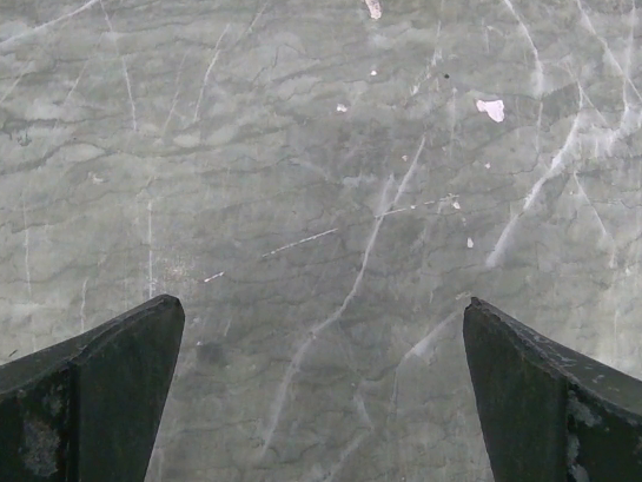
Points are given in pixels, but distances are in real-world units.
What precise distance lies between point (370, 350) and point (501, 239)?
0.216 feet

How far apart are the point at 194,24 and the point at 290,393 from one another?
6.21 inches

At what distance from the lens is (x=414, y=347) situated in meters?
0.17

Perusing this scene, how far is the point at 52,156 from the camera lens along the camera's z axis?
196 millimetres

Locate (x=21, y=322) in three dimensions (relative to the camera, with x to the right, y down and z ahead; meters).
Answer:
(-0.100, 0.027, 0.174)

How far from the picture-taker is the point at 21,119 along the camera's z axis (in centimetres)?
20.1

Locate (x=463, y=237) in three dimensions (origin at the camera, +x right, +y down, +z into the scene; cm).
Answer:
(5.4, -0.1, 19.0)

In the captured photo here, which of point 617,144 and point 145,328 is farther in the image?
point 617,144

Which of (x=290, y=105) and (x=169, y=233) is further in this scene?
(x=290, y=105)

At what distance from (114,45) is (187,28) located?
31 mm

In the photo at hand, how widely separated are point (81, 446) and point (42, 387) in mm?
17

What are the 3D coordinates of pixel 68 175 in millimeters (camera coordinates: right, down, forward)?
(-94, -25, 193)

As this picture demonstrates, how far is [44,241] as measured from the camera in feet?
0.60

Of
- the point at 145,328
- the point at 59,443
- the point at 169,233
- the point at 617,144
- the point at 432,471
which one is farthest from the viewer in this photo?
the point at 617,144

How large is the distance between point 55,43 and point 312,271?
144 millimetres

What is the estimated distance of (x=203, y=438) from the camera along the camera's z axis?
16.3 centimetres

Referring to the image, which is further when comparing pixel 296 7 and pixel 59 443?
pixel 296 7

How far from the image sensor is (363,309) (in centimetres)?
17.9

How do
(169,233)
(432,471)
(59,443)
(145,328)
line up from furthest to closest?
(169,233) → (432,471) → (145,328) → (59,443)

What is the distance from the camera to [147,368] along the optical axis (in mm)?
124

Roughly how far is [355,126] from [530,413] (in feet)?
0.45

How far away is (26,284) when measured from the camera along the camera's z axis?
0.585 feet

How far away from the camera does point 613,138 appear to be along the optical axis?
208mm
